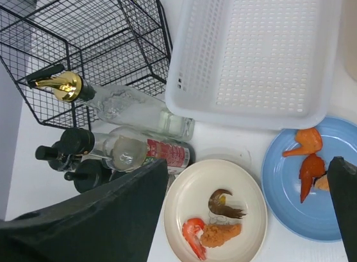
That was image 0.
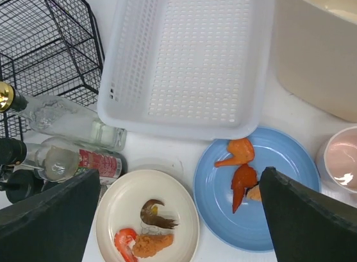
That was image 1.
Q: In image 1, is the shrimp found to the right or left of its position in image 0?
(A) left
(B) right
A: A
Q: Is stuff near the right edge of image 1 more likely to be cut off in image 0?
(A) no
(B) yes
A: B
